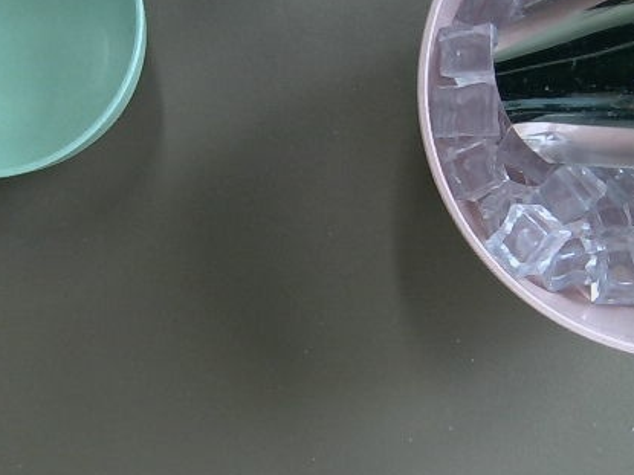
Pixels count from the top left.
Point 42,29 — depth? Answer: About 0.351 m
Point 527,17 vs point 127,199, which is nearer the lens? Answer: Point 527,17
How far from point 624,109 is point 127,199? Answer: About 0.233 m
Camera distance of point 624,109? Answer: About 0.258 m
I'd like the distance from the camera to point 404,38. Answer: About 0.354 m
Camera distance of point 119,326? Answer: About 0.355 m
